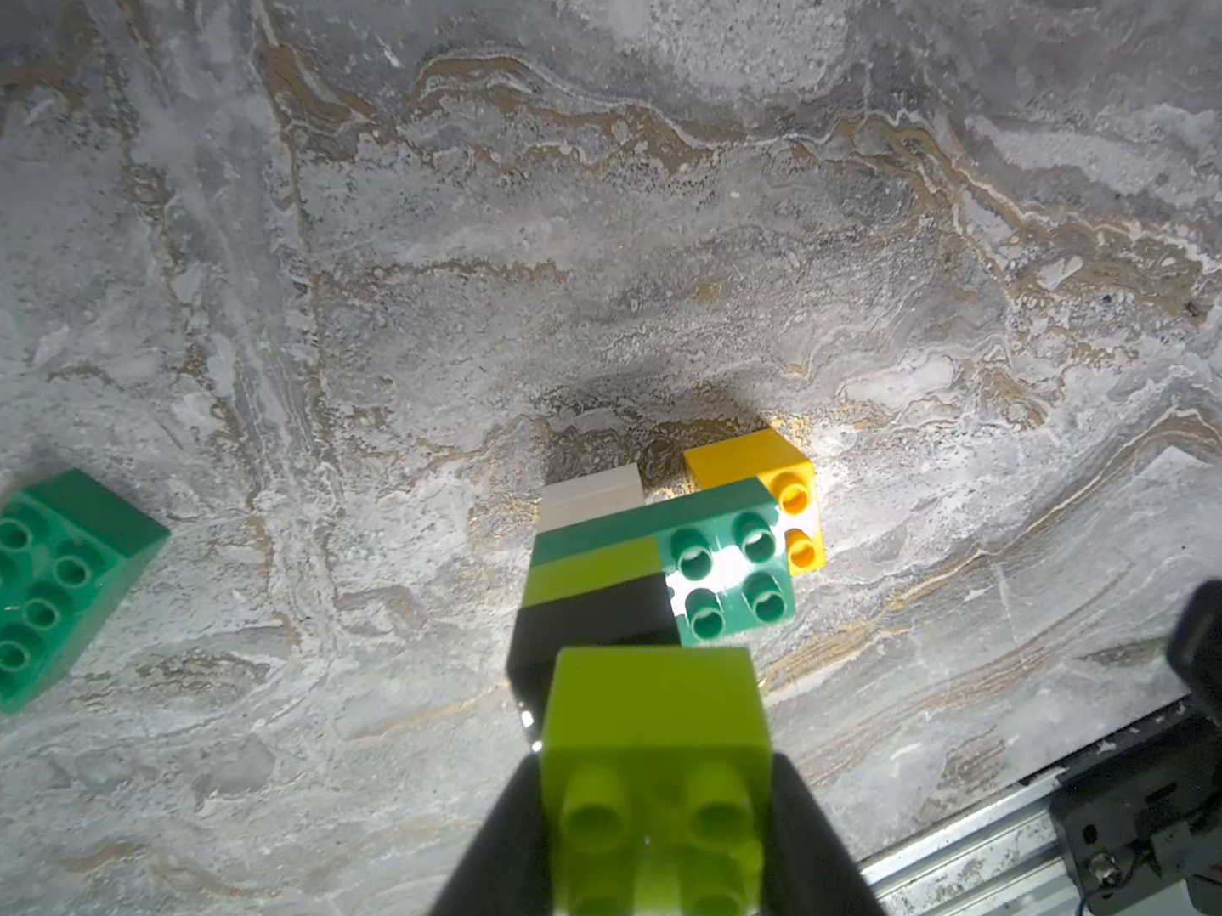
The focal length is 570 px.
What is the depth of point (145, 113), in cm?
15.0
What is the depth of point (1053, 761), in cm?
25.4
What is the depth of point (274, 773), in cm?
20.9
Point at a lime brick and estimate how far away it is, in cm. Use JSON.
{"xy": [657, 749], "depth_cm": 7.6}
